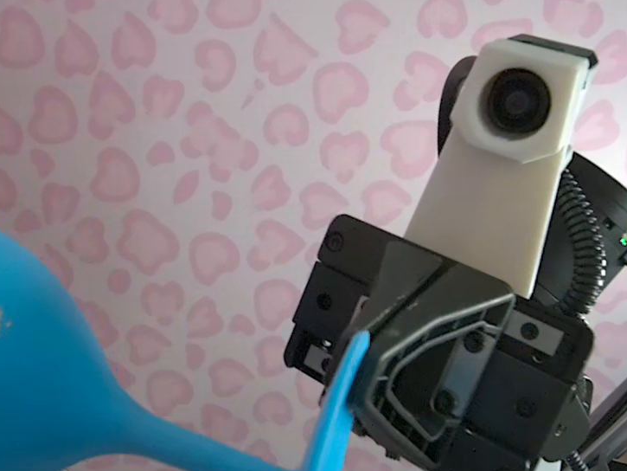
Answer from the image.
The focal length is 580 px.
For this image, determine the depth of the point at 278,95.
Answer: 76.1 cm
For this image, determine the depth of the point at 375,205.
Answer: 79.9 cm
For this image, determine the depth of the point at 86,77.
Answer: 73.7 cm
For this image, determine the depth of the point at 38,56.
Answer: 72.7 cm
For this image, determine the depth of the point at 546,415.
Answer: 21.6 cm
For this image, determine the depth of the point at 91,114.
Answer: 74.8 cm
